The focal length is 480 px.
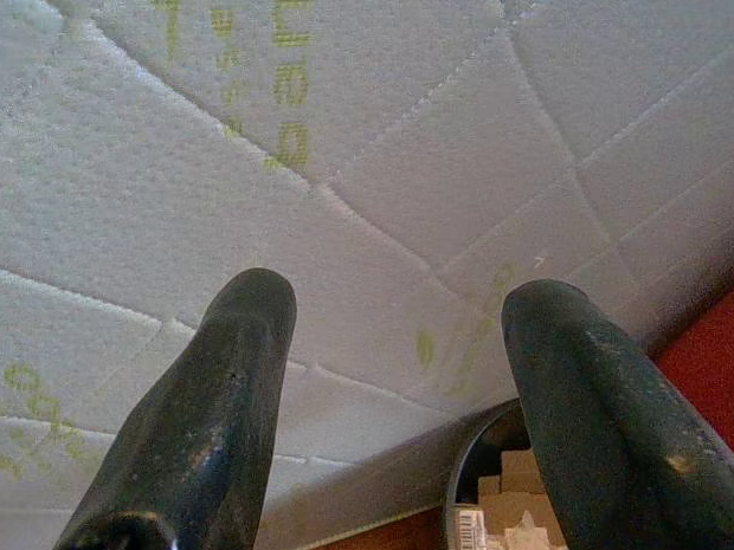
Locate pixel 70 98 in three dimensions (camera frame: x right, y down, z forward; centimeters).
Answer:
(-10.1, -6.0, 16.2)

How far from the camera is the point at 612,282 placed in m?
0.397

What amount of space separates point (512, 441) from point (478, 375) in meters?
0.143

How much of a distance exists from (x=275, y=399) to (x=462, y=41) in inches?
6.67

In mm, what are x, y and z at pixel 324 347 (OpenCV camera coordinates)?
(-29, 48, 322)

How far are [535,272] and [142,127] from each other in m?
0.270

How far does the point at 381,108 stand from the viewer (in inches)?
8.00

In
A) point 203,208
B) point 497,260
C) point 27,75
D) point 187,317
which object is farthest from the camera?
point 497,260

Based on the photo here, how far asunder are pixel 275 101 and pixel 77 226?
0.097 meters

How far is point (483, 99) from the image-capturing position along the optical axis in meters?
0.218

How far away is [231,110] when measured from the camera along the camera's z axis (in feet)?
0.601

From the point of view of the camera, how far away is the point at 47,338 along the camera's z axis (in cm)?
23.6

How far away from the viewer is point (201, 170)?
0.197 metres

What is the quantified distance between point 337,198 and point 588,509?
0.602ft

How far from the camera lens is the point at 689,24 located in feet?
0.751

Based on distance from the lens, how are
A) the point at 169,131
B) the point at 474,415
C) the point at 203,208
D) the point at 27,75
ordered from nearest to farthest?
the point at 27,75 → the point at 169,131 → the point at 203,208 → the point at 474,415

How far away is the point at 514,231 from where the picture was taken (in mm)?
298

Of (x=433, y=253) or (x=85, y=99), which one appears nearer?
(x=85, y=99)

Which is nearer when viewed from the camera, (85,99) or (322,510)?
(85,99)

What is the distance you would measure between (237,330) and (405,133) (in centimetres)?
16.3

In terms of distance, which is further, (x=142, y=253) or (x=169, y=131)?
(x=142, y=253)

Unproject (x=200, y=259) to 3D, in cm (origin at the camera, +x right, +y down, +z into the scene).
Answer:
(-8.0, -0.7, 23.0)

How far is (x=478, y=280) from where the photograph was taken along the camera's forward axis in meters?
0.327
